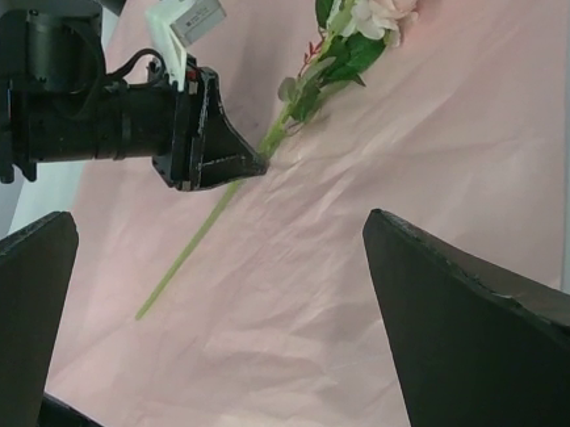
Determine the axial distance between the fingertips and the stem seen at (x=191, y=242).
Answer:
About 0.18 m, forward only.
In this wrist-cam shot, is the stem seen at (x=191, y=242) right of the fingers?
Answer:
no
